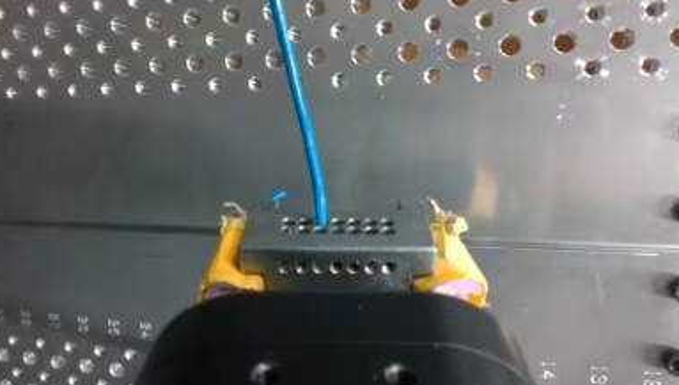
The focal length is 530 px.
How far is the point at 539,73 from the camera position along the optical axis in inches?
8.97

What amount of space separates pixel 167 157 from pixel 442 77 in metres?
0.139

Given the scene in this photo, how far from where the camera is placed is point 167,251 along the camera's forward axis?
0.907 feet

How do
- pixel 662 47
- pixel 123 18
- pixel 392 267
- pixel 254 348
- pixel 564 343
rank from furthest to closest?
pixel 123 18 > pixel 564 343 > pixel 662 47 > pixel 392 267 > pixel 254 348

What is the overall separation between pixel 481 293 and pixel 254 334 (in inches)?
2.31

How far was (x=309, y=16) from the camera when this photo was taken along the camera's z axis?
24.4cm

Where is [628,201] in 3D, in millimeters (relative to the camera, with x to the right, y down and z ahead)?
(121, 4, 224)

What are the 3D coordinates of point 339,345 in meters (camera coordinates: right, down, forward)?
(0.000, 0.023, 0.079)

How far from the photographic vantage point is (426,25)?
23.6 centimetres

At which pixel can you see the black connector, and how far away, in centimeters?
(332, 254), 11.6 centimeters

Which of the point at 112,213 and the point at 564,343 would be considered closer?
the point at 564,343

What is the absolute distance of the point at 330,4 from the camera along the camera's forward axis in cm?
24.4

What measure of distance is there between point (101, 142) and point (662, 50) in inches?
10.21

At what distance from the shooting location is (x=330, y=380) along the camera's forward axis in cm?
7.3

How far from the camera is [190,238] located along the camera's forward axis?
0.272 metres

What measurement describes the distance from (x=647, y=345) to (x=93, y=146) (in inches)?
11.08

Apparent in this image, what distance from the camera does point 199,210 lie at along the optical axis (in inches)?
10.56

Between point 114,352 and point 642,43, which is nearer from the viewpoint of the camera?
point 642,43
